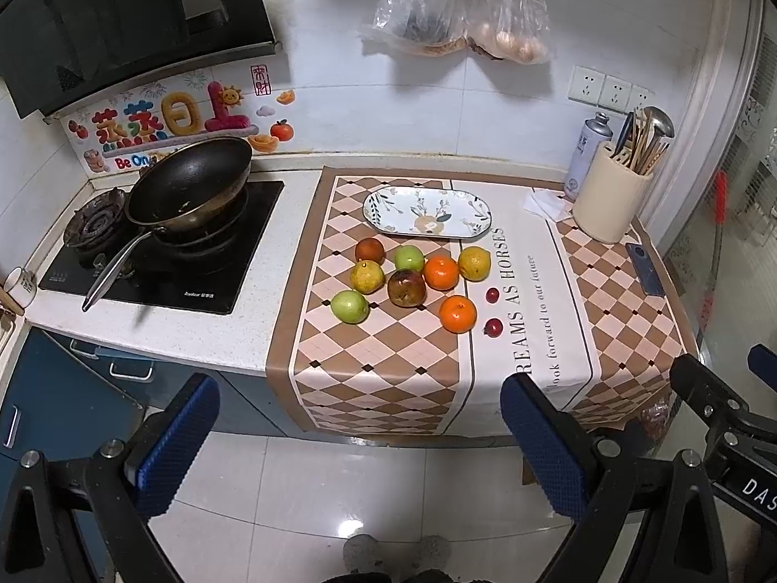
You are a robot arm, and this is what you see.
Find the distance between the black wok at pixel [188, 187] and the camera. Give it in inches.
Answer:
Close to 29.9 inches.
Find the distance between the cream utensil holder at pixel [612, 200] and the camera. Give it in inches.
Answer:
Close to 23.3 inches.
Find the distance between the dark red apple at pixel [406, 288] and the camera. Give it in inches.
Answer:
Close to 22.1 inches.
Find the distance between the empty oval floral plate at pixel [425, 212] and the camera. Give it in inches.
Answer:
Close to 29.3 inches.
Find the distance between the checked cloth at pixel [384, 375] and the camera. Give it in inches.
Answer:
Close to 20.4 inches.
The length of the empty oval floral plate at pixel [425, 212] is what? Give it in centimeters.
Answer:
My estimate is 29.1 centimeters.
